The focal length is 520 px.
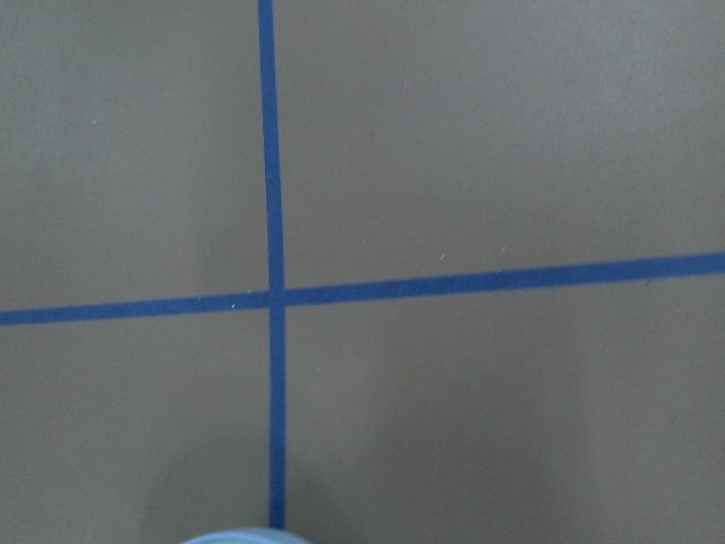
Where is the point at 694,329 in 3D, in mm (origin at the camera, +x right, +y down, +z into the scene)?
(160, 29, 251)

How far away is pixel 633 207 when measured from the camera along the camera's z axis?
0.26 metres

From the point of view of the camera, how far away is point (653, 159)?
26.4 cm

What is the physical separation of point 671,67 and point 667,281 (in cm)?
11.0

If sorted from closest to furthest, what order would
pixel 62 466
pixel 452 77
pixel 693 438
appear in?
1. pixel 693 438
2. pixel 452 77
3. pixel 62 466

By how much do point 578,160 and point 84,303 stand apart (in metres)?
0.31

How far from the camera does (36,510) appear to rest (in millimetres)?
334

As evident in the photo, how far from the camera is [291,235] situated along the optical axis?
31.1 cm

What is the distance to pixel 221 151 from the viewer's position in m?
0.33

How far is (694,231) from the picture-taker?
256mm

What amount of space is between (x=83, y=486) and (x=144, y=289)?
12.9cm

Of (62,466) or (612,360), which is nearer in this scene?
(612,360)

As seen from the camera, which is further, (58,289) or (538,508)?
(58,289)

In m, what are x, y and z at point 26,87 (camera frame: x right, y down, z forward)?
(-0.244, -0.132, 0.377)

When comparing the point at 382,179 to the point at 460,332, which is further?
the point at 382,179

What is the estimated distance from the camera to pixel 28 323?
0.35 metres

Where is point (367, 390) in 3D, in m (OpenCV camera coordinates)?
(0.003, 0.066, 0.289)

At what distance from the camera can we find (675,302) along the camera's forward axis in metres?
0.26

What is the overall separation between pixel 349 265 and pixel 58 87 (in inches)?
9.98

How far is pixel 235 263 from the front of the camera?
31.8 centimetres

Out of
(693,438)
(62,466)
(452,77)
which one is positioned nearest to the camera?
(693,438)

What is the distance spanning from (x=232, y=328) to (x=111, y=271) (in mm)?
96
